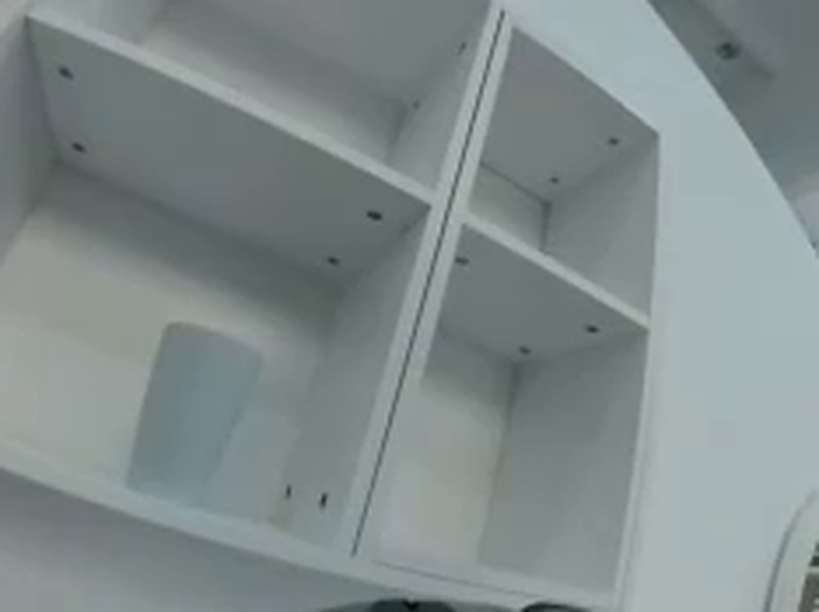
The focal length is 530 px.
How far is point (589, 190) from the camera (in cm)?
75.2
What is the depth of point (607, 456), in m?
0.54
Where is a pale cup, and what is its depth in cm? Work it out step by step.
Position in the image: (197, 414)
Opposite edges: (145, 402), (240, 429)
Size in pixels = sqrt((240 - 145)**2 + (429 - 402)**2) = 99 px
Actual size ~ 7.1 cm
Distance from the camera = focal length * actual size / size in pixels = 530 * 7.1 / 99 = 38.0 cm
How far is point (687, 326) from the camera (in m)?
0.98
